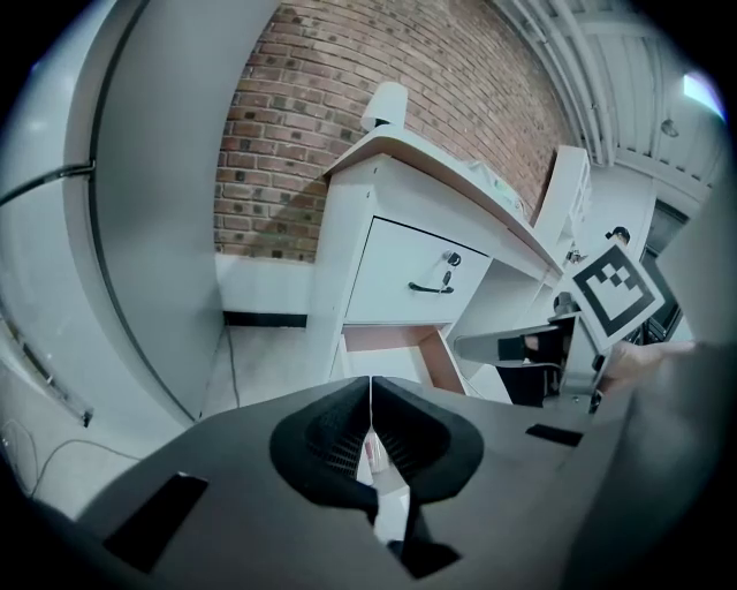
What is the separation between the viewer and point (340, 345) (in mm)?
354

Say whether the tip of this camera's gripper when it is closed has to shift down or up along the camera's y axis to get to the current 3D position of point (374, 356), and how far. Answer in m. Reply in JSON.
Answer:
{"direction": "down", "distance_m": 0.131}

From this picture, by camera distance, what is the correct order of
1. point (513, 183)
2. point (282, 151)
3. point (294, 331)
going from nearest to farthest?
point (282, 151) → point (294, 331) → point (513, 183)

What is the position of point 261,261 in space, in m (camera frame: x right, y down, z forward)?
(-0.477, -0.144, 0.701)

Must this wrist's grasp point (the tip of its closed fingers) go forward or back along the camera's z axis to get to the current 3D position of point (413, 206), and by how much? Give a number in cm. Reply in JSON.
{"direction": "forward", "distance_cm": 13.6}

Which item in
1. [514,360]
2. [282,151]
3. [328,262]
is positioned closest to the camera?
[514,360]

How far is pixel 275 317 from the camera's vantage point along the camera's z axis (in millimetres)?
823

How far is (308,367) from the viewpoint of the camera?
2.385 feet

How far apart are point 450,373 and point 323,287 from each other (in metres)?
0.45

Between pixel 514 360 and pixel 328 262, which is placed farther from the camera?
pixel 328 262

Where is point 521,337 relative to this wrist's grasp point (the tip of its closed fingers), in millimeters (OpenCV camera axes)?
(122, -16, 8)

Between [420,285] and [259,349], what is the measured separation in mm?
780

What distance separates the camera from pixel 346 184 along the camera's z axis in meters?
0.35

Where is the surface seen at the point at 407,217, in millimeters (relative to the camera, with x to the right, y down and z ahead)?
(59, -117, 252)

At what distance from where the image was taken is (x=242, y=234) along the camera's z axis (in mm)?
629

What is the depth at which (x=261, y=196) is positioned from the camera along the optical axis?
0.59 m

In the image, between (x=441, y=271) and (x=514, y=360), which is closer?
(x=514, y=360)

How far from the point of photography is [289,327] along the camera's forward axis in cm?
87.7

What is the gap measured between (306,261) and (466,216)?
703 millimetres

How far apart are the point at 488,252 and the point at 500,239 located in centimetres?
4.8

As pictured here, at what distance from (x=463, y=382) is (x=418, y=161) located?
0.50m

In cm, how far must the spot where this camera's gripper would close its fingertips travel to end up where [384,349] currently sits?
42.2

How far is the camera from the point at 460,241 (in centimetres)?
31.5

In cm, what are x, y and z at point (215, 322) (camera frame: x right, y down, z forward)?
(-68.7, 13.0, 63.0)

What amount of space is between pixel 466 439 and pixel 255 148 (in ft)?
2.88

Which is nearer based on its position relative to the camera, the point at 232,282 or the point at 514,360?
the point at 514,360

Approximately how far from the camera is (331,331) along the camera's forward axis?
0.38m
